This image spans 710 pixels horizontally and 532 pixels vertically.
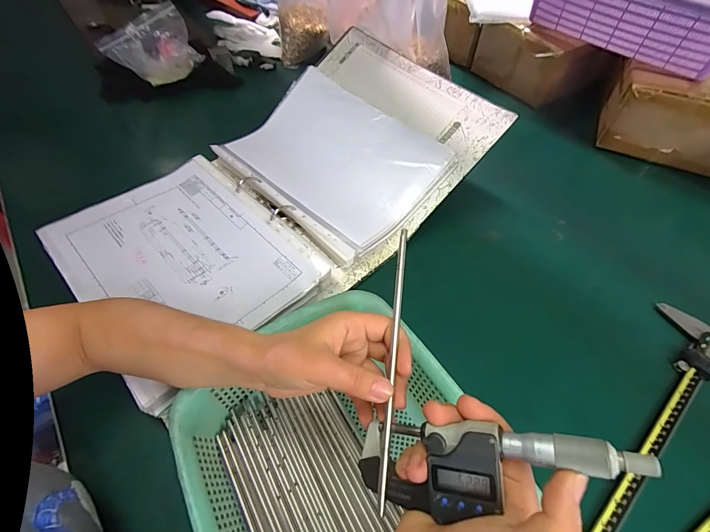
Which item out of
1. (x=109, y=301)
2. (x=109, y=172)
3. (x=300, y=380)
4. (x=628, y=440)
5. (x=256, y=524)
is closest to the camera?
(x=300, y=380)

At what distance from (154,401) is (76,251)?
0.784 feet

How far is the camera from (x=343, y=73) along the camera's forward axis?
0.635 m

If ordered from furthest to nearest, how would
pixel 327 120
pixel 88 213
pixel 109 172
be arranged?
pixel 109 172, pixel 327 120, pixel 88 213

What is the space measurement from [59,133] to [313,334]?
811mm

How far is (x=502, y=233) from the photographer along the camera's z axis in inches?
20.62

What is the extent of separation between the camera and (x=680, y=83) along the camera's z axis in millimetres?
577

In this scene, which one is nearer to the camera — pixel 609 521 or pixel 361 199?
pixel 609 521

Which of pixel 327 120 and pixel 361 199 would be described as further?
pixel 327 120

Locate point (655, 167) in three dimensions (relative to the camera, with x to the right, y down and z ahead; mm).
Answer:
(562, -185, 646)

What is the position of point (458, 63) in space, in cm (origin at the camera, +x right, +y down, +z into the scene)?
(25.3, -49.5, 84.2)

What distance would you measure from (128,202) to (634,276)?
729mm

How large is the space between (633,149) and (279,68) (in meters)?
0.765

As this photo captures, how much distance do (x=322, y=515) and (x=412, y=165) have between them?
43.8cm

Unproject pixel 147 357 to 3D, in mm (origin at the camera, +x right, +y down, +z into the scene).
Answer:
(-170, 76, 284)

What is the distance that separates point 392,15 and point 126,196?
1.696 ft

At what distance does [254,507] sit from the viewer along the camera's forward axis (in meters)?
0.287

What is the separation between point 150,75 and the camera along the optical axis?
699mm

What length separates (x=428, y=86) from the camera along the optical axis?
0.584 meters

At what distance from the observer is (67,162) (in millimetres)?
729

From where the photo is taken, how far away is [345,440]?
1.081ft

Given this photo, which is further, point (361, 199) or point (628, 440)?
point (361, 199)

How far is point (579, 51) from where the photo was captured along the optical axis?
70.1 centimetres
